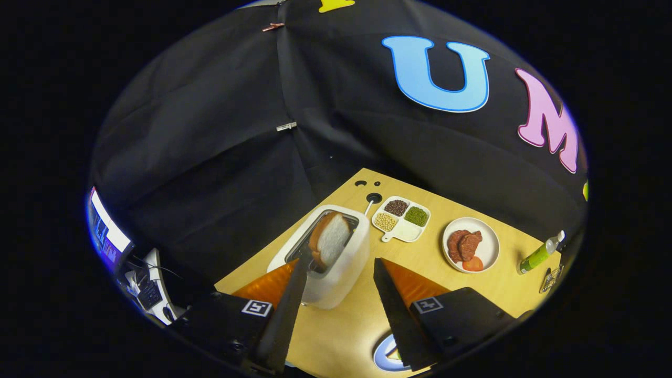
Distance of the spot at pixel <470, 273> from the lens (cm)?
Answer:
Roughly 30.3 centimetres from the viewpoint.
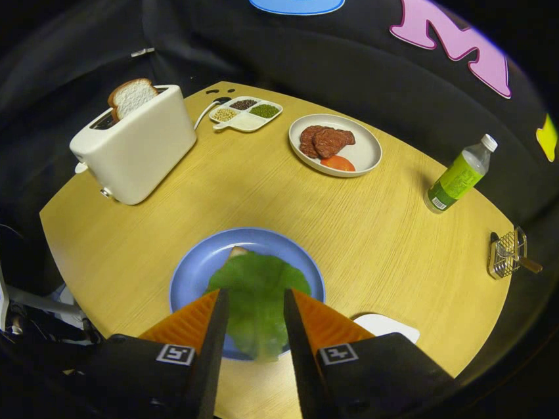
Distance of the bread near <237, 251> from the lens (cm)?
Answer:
Roughly 27.0 centimetres from the viewpoint.
